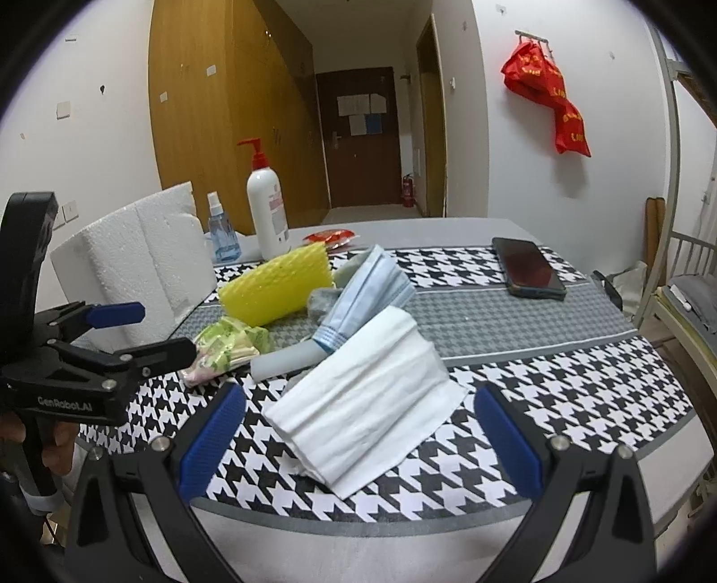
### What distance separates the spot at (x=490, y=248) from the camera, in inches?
Maybe 15.4 inches.

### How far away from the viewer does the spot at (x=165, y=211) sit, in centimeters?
That's 25.1 centimeters.

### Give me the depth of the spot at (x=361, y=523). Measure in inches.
Roughly 4.4 inches.

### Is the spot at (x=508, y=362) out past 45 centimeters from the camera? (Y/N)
N

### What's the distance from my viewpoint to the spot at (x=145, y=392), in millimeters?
198 millimeters, roughly.

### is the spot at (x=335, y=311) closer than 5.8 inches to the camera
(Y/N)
N

